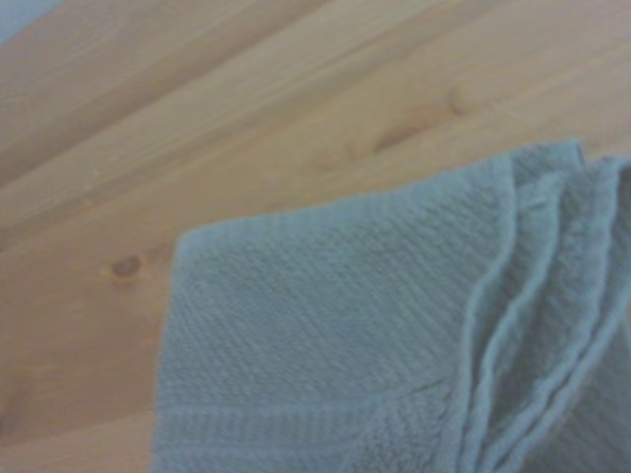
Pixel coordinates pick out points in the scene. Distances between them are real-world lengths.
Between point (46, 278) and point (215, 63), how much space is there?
172 mm

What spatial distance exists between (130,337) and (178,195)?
8.4 cm

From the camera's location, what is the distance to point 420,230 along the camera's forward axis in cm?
24.5

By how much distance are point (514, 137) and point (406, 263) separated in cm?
7.4

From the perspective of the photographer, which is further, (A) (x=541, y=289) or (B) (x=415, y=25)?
(B) (x=415, y=25)

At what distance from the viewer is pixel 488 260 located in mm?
227

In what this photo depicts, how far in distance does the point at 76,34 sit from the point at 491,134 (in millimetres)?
364

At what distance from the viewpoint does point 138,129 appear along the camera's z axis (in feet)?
1.346

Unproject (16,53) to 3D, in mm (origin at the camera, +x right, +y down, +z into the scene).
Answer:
(-254, -156, 547)

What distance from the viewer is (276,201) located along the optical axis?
32.5 cm

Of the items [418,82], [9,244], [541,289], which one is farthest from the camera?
[9,244]

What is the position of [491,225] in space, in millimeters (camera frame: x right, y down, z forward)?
(64, -4, 232)

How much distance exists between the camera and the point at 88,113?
0.450 metres

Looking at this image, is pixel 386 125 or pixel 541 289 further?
pixel 386 125

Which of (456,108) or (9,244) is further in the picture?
(9,244)

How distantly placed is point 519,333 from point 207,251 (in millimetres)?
142

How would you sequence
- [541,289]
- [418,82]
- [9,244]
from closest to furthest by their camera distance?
[541,289]
[418,82]
[9,244]

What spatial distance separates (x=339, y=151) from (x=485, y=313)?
12.7cm

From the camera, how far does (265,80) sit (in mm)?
362

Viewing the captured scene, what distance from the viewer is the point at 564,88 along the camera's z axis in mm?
262

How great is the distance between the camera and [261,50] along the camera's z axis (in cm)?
37.4

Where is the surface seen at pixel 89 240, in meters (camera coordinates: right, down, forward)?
(-0.140, 0.002, 0.397)

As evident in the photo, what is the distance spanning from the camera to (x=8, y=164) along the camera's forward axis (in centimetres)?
48.3
